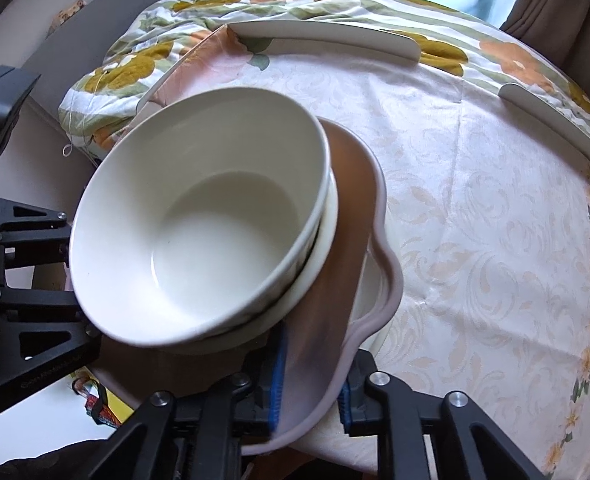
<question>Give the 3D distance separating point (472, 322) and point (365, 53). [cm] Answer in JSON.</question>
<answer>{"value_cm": 29.4}</answer>
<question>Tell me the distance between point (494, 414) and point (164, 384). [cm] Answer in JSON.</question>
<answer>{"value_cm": 21.8}</answer>
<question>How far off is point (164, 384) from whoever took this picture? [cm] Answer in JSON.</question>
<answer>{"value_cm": 10.4}</answer>
